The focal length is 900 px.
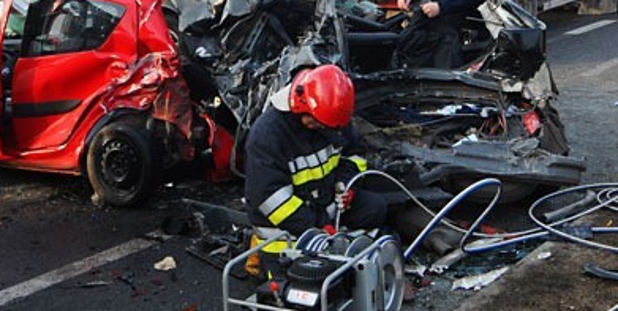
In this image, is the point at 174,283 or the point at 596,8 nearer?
the point at 174,283

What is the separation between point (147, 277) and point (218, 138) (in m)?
1.52

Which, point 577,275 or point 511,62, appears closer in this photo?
point 577,275

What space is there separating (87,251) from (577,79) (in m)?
6.79

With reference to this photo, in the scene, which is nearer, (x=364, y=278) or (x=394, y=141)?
(x=364, y=278)

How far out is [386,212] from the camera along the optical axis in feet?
16.7

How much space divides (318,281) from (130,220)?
9.85 ft

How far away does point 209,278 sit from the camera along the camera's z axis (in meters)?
5.20

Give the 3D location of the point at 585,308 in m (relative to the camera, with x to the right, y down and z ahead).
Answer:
(1.34, 0.74, 4.40)

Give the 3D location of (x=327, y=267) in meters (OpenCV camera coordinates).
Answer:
(0.08, 0.45, 3.62)

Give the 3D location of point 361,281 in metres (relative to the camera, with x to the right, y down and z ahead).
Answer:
(0.21, 0.51, 3.64)

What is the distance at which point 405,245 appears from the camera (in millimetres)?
5480

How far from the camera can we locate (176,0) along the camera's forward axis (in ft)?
21.8

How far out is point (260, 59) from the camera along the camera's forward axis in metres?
6.31

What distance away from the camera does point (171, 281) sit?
204 inches

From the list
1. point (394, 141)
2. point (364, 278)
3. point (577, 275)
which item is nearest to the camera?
point (364, 278)

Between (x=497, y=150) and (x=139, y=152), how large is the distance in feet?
7.98

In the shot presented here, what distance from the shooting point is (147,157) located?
20.5 ft

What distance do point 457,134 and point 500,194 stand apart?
0.70 meters

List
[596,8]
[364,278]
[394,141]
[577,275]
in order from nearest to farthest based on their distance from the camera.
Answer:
[364,278] → [577,275] → [394,141] → [596,8]

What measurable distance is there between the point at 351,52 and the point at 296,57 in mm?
1206

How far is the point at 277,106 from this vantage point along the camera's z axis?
4482mm

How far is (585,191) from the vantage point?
6.23 metres
